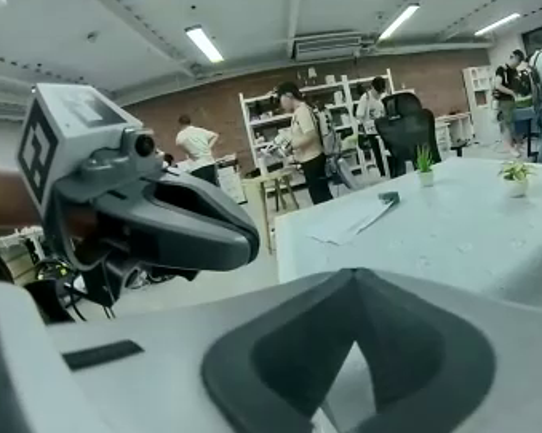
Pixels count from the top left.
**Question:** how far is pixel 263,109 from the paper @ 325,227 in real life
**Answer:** 14.5 feet

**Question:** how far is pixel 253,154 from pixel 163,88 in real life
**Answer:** 8.3 feet

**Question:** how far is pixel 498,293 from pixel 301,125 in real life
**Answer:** 6.5 feet

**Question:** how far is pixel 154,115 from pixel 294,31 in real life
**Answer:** 11.7 feet

